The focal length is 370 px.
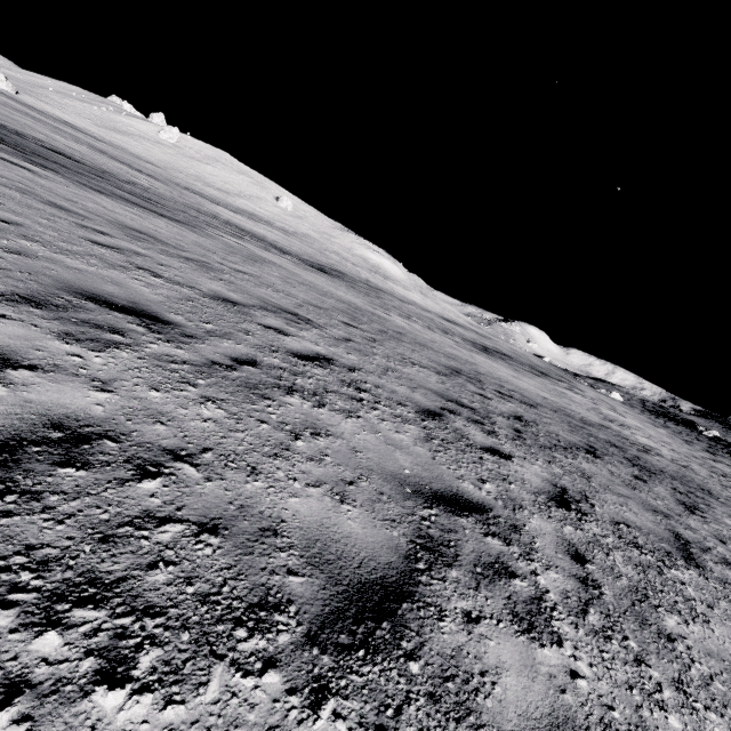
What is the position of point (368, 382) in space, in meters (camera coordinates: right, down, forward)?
(0.05, 0.27, 5.95)

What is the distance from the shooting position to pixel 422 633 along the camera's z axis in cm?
199

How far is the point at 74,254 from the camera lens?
514 cm

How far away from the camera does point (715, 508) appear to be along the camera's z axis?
990 cm

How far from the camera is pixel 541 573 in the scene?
3.08 meters

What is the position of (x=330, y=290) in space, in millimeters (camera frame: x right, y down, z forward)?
(-1561, -3352, 16375)

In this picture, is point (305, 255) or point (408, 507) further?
point (305, 255)

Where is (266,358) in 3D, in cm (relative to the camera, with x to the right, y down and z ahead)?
(-130, -10, 482)

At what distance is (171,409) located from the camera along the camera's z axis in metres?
2.83

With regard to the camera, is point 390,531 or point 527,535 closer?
point 390,531

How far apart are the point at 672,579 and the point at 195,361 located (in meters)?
5.88

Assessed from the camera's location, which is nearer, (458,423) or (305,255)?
(458,423)

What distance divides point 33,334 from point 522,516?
4.83m

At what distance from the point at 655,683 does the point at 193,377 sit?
13.9 feet

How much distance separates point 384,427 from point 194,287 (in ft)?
14.3

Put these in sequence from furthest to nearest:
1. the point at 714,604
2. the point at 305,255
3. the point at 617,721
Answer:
the point at 305,255 → the point at 714,604 → the point at 617,721

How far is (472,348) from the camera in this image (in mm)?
23062

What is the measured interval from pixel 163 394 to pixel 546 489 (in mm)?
4915

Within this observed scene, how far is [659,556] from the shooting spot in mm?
4703

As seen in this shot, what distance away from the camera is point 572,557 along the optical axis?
359 cm

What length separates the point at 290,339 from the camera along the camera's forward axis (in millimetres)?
6152

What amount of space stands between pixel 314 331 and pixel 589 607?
5988 millimetres

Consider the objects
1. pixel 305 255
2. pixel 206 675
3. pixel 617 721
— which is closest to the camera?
pixel 206 675
